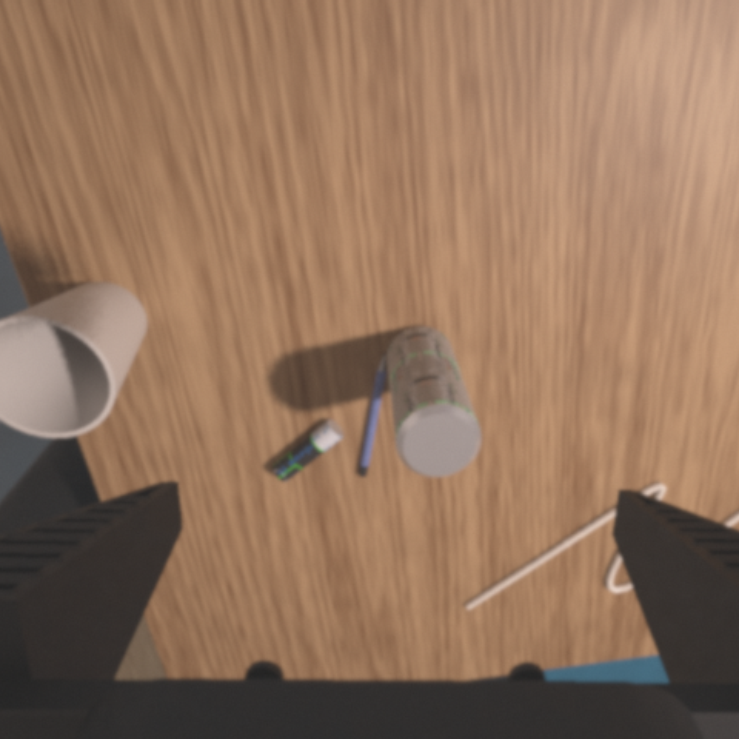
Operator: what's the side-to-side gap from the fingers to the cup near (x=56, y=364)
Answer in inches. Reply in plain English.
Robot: That's 9.6 inches left.
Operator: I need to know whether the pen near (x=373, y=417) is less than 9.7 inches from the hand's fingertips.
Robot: no
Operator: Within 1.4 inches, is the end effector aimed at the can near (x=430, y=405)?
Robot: no
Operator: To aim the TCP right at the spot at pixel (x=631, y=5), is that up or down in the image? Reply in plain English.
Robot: Up, in the camera frame.
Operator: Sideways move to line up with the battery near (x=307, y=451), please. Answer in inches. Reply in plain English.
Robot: Should be 3.3 inches left.
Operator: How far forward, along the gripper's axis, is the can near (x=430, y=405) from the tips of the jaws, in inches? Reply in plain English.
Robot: About 8.4 inches along the axis.
